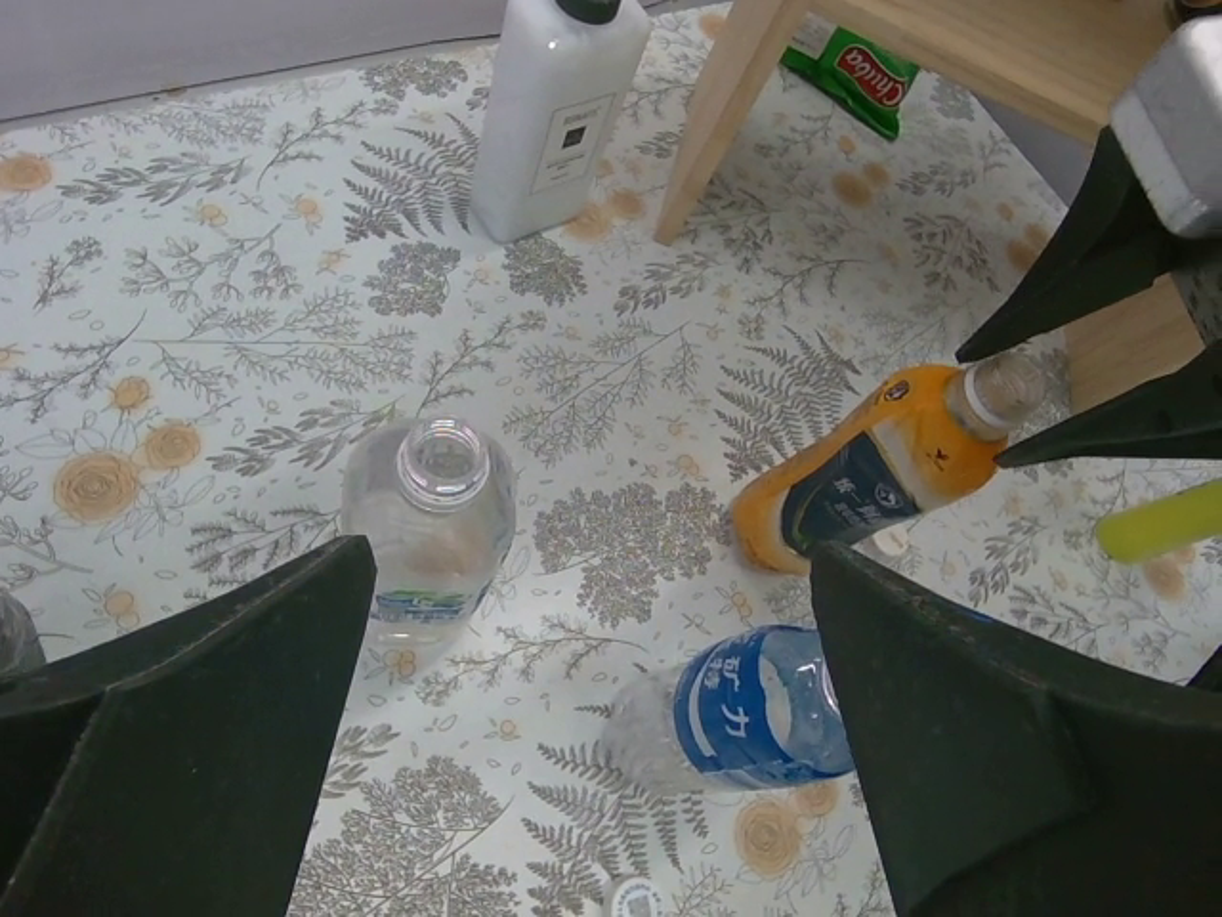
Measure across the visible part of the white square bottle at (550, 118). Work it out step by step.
True size ≈ 7.9 cm
Edge pixels: (488, 105), (612, 131)
Size in pixels = √((612 - 488)² + (131 - 105)²) = 127 px
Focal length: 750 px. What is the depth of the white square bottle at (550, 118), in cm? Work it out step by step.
Depth = focal length × true size / size in pixels = 750 × 7.9 / 127 = 46.7 cm
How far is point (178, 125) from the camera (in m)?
0.490
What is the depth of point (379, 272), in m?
0.489
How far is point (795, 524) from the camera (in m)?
0.426
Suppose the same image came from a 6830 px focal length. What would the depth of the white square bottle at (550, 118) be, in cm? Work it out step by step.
Depth = focal length × true size / size in pixels = 6830 × 7.9 / 127 = 424.9 cm
